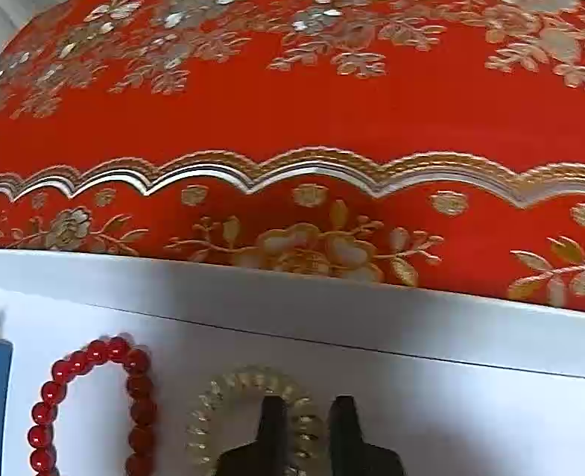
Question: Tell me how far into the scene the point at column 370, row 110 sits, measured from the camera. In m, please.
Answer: 0.186 m

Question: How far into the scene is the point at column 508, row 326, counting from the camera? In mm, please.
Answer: 102 mm

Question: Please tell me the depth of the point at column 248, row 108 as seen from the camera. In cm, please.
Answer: 20.6 cm

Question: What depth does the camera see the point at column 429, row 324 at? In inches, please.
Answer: 4.4 in

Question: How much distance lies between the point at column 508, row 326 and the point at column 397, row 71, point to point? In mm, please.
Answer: 134 mm

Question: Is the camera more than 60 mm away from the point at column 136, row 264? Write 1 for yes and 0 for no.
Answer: 1

